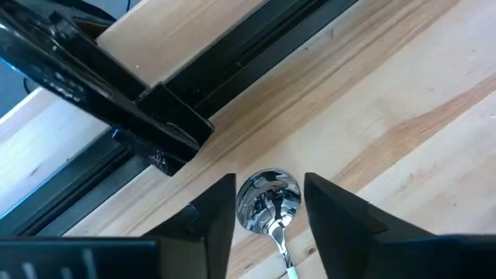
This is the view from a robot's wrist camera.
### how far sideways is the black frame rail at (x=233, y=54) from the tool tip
left by 0.6 in

